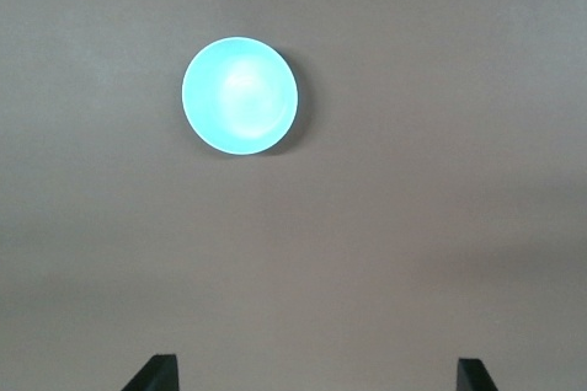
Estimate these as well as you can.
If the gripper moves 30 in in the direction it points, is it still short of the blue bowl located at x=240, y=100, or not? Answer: No
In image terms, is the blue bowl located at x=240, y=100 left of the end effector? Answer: Yes
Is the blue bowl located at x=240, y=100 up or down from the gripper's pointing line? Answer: Up
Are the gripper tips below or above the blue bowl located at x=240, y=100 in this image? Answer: Below
